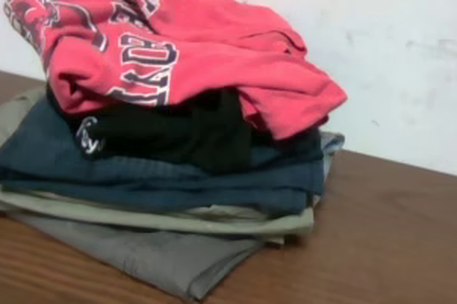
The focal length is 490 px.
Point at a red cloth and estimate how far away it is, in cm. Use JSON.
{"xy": [139, 41], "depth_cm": 36.3}
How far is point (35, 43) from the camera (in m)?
0.341
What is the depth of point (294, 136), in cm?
39.4
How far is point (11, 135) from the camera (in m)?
0.351
